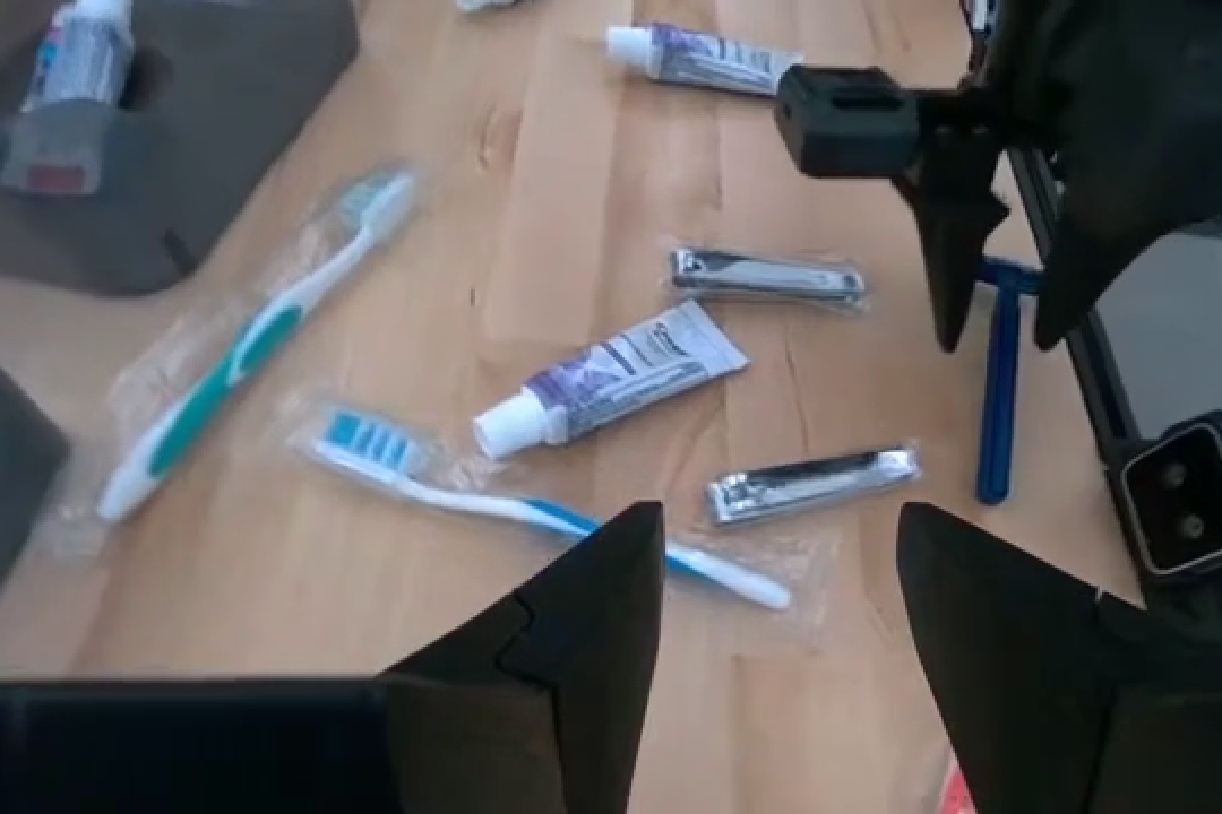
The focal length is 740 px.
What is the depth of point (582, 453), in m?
0.254
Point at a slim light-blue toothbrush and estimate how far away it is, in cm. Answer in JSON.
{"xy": [374, 206], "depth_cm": 28.2}
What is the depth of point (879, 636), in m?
0.237
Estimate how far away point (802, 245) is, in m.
0.319
